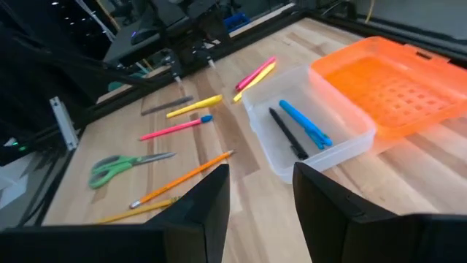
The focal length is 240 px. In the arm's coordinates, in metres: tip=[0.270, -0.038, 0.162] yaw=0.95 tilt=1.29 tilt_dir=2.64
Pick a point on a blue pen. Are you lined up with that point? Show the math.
Blue pen: pixel (319, 138)
Going straight down, the gripper lands: below the picture
Gap right in the picture ≈ 0.047 m
Gap up in the picture ≈ 0.173 m
Picture right, in the arm's axes = (cos(yaw), sin(yaw)) = (cos(0.95), sin(0.95)) = (0.582, 0.813)
Picture up, in the arm's axes = (-sin(yaw), cos(yaw)) = (-0.813, 0.582)
Move = gap right × picture right + gap up × picture up = 0.047 × (0.582, 0.813) + 0.173 × (-0.813, 0.582) = (-0.113, 0.139) m
New position = tip + move = (0.270, -0.038) + (-0.113, 0.139) = (0.157, 0.101) m
Distance to move = √((-0.113)² + 0.139²) = 0.179 m
Lined up (within 0.02 m)? 0.179 ≥ 0.02, so no
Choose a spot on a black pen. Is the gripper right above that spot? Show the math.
Black pen: pixel (297, 149)
Going straight down, the gripper lands: below the picture
Gap right in the picture ≈ 0.014 m
Gap up in the picture ≈ 0.169 m
Picture right, in the arm's axes = (cos(yaw), sin(yaw)) = (cos(0.95), sin(0.95)) = (0.582, 0.813)
Picture up, in the arm's axes = (-sin(yaw), cos(yaw)) = (-0.813, 0.582)
Move = gap right × picture right + gap up × picture up = 0.014 × (0.582, 0.813) + 0.169 × (-0.813, 0.582) = (-0.129, 0.110) m
New position = tip + move = (0.270, -0.038) + (-0.129, 0.110) = (0.141, 0.072) m
Distance to move = √((-0.129)² + 0.110²) = 0.170 m
Lined up (within 0.02 m)? 0.170 ≥ 0.02, so no
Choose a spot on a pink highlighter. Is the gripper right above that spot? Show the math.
Pink highlighter: pixel (245, 79)
Going straight down, the gripper lands: below the picture
Gap right in the picture ≈ -0.050 m
Gap up in the picture ≈ 0.405 m
Picture right, in the arm's axes = (cos(yaw), sin(yaw)) = (cos(0.95), sin(0.95)) = (0.582, 0.813)
Picture up, in the arm's axes = (-sin(yaw), cos(yaw)) = (-0.813, 0.582)
Move = gap right × picture right + gap up × picture up = -0.050 × (0.582, 0.813) + 0.405 × (-0.813, 0.582) = (-0.358, 0.195) m
New position = tip + move = (0.270, -0.038) + (-0.358, 0.195) = (-0.088, 0.157) m
Distance to move = √((-0.358)² + 0.195²) = 0.408 m
Lined up (within 0.02 m)? 0.408 ≥ 0.02, so no
